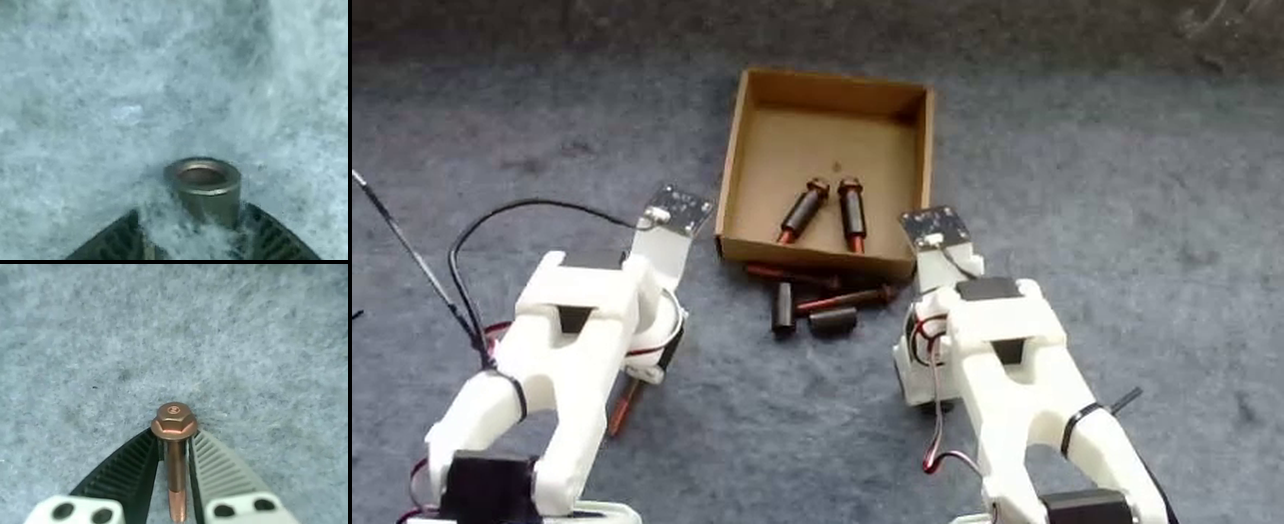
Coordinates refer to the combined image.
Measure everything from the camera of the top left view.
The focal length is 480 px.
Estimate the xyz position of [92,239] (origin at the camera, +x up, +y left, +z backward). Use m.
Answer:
(-0.025, 0.018, -0.109)

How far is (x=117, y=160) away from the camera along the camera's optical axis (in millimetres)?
115

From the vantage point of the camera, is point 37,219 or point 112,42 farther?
point 37,219

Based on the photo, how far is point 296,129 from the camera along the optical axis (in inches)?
4.17

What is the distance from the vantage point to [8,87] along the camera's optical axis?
0.112m

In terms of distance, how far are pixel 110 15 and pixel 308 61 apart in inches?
1.70

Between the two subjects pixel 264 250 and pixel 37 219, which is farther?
pixel 37 219

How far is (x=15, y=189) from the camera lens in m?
0.122

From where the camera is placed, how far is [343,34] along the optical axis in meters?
0.098

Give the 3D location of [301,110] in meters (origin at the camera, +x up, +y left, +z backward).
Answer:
(0.004, -0.028, -0.104)

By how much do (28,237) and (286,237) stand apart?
0.219 feet

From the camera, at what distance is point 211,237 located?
4.24 inches

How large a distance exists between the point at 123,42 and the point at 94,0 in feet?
0.034

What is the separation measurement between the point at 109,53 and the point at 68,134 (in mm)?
23

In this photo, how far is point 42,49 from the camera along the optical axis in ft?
0.352

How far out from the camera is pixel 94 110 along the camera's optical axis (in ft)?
0.364
